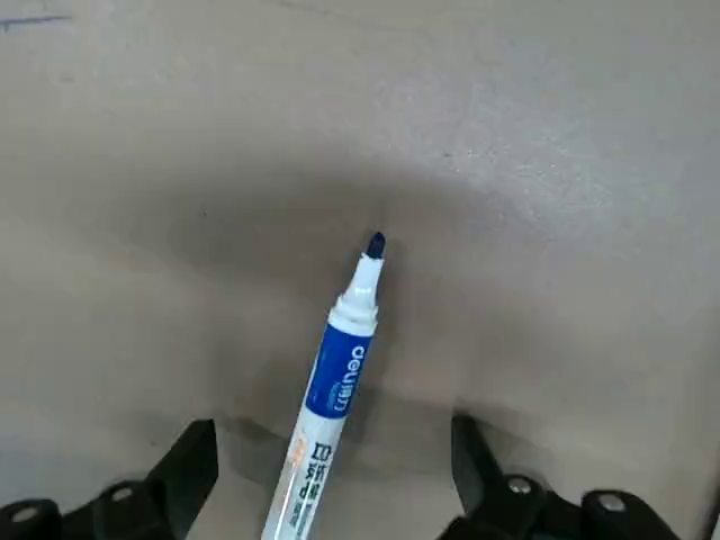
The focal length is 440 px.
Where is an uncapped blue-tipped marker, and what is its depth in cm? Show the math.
Location: (339, 360)
Edges: (308, 382), (354, 397)
Size in the image = sqrt((354 - 308)**2 + (397 - 382)**2) = 48 px
Real size ~ 1.5 cm
Depth = focal length * real size / size in the image = 440 * 1.5 / 48 = 13.8 cm
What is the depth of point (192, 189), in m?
0.138
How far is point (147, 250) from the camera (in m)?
0.144
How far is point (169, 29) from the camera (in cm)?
13.0
